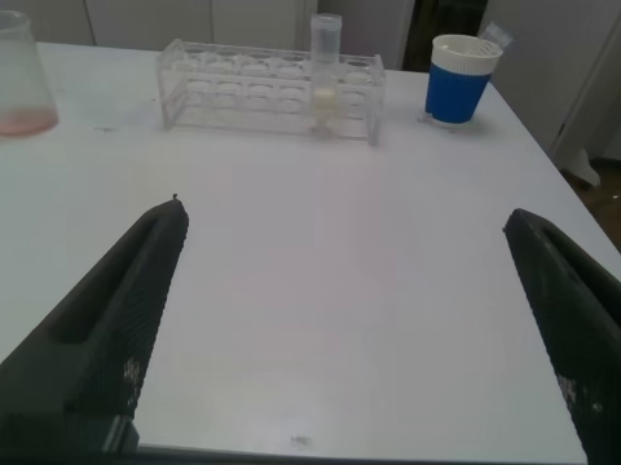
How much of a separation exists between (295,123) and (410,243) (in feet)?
0.719

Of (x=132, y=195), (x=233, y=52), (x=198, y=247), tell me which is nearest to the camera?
(x=198, y=247)

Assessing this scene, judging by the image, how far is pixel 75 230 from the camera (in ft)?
1.097

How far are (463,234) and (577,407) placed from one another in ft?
0.960

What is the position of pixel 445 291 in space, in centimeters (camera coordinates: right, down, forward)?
(10.0, 4.4, 31.0)

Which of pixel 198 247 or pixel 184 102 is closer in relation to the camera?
pixel 198 247

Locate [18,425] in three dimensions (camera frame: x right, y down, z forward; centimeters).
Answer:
(-4.1, 2.7, 5.8)

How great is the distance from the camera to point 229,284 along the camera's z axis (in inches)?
11.87

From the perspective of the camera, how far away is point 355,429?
0.746ft

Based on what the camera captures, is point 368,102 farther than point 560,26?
No

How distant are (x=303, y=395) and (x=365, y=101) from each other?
36.2cm

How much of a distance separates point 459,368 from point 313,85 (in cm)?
32.4

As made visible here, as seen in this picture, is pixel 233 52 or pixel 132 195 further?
pixel 233 52

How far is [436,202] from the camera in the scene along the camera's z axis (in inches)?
15.52

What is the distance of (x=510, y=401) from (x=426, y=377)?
50mm

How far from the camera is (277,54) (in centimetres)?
48.8

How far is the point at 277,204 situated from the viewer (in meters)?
0.376

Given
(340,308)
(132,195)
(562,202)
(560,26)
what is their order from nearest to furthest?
(340,308)
(132,195)
(562,202)
(560,26)

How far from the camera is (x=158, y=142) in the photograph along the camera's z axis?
1.464 feet

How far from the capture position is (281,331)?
0.898 feet

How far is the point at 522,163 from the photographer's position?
459 mm

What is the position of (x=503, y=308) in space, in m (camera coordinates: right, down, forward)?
(0.139, 0.054, 0.300)

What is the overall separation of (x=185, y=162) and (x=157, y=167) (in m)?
0.028
